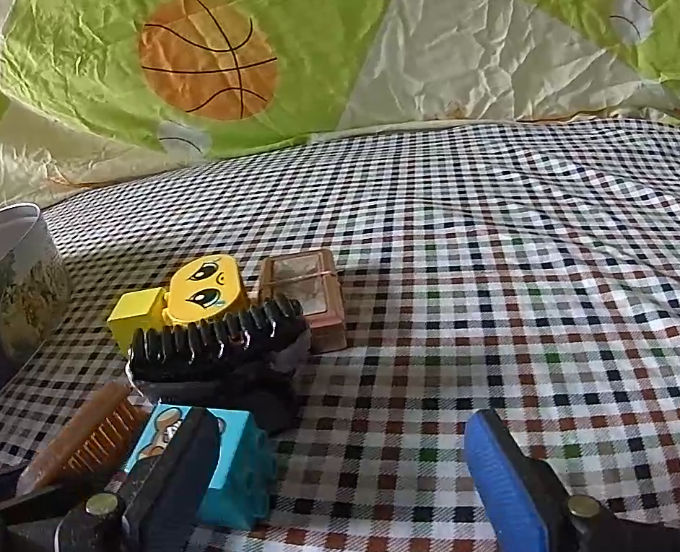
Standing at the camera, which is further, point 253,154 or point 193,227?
point 253,154

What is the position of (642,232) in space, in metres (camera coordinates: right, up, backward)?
(0.202, 0.032, -0.246)

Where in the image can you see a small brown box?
(303,294)

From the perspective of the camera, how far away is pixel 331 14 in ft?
1.322

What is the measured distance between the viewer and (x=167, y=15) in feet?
1.306

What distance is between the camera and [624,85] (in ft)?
1.327

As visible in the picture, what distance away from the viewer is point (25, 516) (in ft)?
0.336

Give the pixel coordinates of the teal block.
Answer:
(227, 469)

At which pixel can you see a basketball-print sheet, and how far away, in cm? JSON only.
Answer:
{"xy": [262, 18], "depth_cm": 40.5}

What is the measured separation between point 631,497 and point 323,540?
0.351 ft

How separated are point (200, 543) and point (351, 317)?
132mm

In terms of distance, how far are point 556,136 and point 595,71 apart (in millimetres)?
112

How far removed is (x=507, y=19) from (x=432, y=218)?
0.918ft

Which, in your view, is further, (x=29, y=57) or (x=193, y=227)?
(x=29, y=57)

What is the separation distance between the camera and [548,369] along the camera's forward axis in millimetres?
171

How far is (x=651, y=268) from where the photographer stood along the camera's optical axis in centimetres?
20.9

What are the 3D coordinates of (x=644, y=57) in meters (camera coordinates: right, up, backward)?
(0.354, 0.261, -0.381)

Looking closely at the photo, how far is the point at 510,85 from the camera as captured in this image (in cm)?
43.3

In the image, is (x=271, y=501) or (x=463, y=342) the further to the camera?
(x=463, y=342)

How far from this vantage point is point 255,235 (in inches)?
12.90
